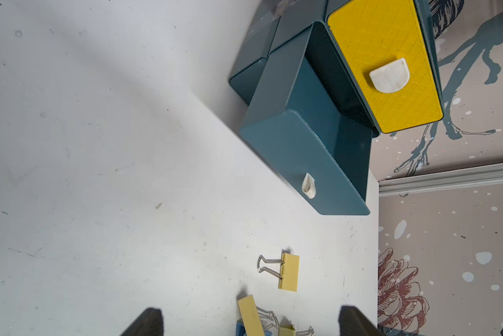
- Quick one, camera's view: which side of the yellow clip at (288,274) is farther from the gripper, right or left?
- right
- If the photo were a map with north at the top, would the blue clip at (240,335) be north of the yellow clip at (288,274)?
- no
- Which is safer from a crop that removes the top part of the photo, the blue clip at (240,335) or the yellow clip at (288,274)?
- the blue clip
